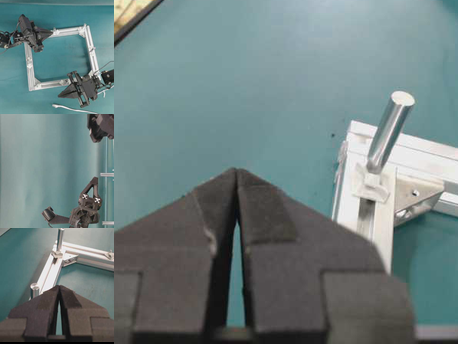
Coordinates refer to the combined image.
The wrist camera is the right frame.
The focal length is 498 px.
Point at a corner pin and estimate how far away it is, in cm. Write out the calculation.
Position in the image: (389, 133)
Opposite edges: (378, 128), (398, 136)
Size in the image = √((398 - 378)² + (136 - 128)²) = 22 px
Real size ≈ 1.1 cm
Distance from the camera = focal length · real size / size in the image = 498 · 1.1 / 22 = 24.9 cm
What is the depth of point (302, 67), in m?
0.39
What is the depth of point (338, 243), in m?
0.09
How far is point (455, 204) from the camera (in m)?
0.29
